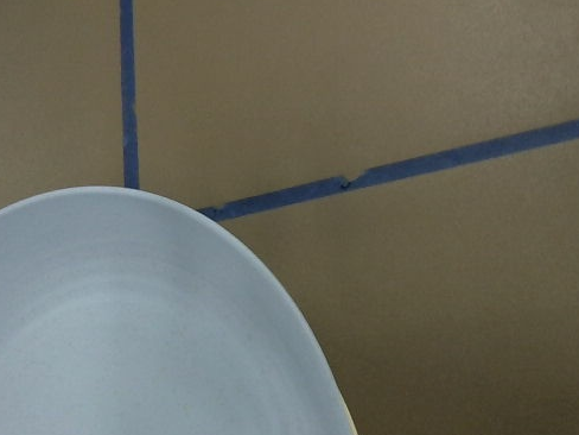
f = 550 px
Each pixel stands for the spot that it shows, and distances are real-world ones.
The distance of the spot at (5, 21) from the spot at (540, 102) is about 15.0 in.
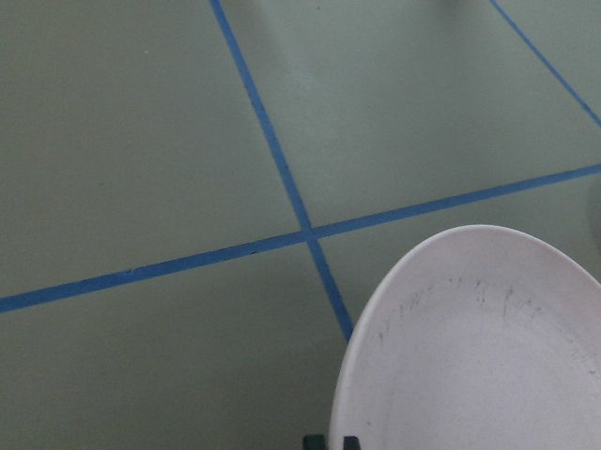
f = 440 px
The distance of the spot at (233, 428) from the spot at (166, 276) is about 4.3 in.
